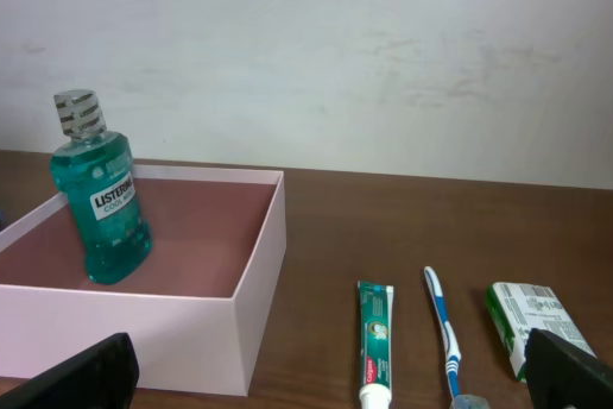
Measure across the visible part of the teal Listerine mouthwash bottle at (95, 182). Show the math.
Real size: about 17.5 cm
Edges: (73, 91), (119, 279)
Apparent size = sqrt((119 - 73)^2 + (279 - 91)^2) = 194 px
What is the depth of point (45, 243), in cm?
32.4
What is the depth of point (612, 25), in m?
0.488
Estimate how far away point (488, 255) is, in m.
0.435
